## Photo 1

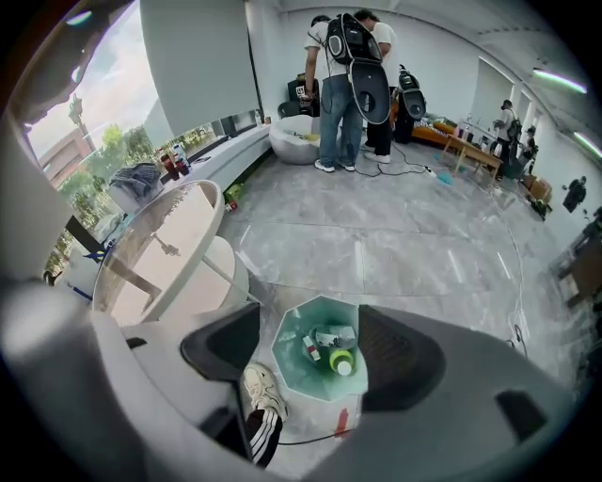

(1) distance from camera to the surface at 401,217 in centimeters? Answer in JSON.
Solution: {"answer_cm": 85.2}
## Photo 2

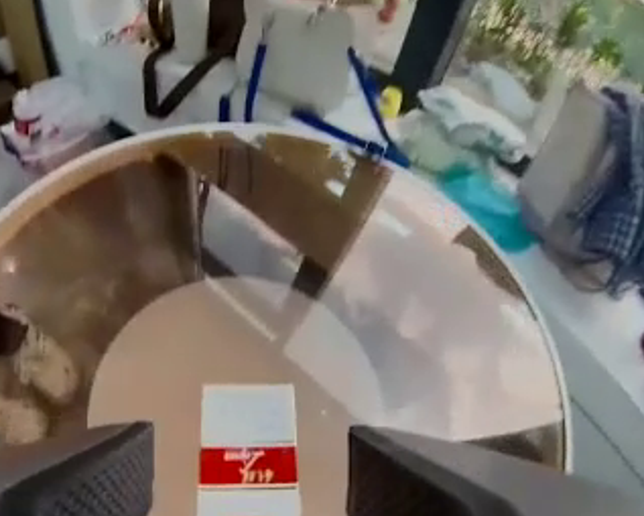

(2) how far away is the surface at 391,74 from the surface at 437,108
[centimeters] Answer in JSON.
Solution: {"answer_cm": 19.3}
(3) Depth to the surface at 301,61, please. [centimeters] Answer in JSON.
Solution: {"answer_cm": 47.6}
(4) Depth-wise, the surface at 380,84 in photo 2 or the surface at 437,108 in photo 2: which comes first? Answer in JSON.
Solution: {"answer": "surface at 437,108 in photo 2"}
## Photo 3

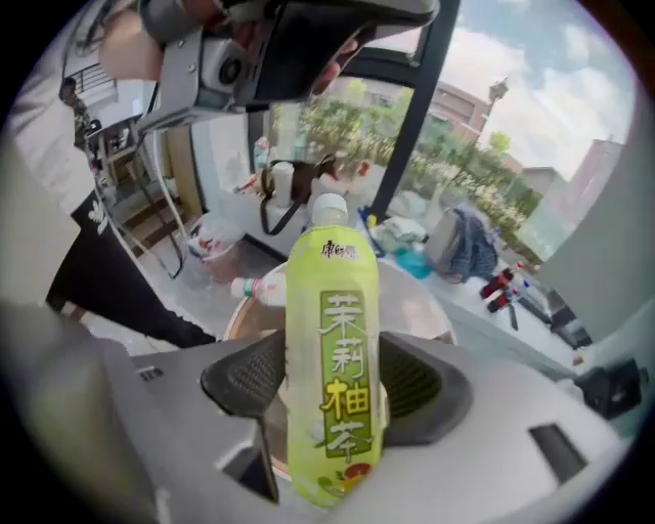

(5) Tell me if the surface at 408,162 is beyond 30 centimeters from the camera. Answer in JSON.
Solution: {"answer": true}
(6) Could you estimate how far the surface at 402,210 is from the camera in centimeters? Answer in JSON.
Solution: {"answer_cm": 91.3}
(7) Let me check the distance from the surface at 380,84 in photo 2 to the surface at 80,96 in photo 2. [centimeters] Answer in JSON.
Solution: {"answer_cm": 71.5}
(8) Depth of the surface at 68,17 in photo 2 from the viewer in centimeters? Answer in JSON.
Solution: {"answer_cm": 63.2}
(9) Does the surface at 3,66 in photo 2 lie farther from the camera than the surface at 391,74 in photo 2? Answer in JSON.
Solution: {"answer": true}
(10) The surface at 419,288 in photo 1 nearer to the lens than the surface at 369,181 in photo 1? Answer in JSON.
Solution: {"answer": true}
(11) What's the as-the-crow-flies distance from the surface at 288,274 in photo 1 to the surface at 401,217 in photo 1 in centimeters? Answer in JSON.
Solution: {"answer_cm": 81.5}
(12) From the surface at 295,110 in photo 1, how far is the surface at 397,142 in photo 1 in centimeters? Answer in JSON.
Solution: {"answer_cm": 189.0}
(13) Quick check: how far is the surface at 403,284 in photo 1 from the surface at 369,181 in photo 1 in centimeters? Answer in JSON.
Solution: {"answer_cm": 95.3}
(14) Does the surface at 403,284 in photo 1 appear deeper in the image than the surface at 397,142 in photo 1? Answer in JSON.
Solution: {"answer": false}
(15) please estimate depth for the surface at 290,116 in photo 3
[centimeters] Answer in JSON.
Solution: {"answer_cm": 70.5}
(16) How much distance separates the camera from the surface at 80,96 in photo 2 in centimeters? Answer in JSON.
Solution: {"answer_cm": 57.0}
